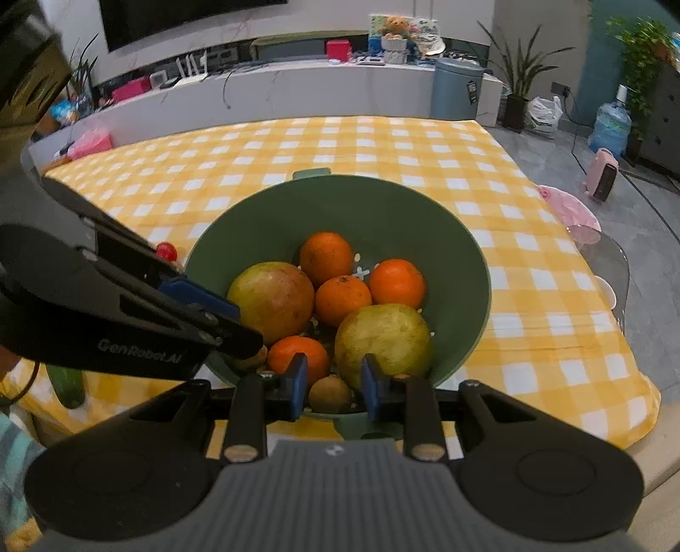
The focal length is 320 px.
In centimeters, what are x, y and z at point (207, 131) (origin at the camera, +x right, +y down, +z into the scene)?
(-26.5, -31.7, 56.3)

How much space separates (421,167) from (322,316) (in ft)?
0.984

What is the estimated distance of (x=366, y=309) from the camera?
20.2cm

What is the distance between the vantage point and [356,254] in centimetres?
29.4

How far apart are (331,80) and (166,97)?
0.984m

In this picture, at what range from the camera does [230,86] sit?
145.3 centimetres

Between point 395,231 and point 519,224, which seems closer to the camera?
point 395,231

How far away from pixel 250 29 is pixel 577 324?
6.800 feet

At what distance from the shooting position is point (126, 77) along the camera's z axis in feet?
5.000

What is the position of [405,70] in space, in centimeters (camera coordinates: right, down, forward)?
(36.6, -113.8, 137.6)

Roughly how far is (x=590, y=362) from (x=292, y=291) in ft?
0.890

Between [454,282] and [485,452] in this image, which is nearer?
[485,452]

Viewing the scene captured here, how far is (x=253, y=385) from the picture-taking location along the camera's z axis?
8.8 centimetres

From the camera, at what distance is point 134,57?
139.4cm

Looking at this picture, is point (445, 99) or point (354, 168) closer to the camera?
point (354, 168)

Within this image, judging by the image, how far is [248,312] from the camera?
20.8 centimetres

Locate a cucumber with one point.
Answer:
[66, 387]

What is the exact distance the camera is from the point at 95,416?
0.201m
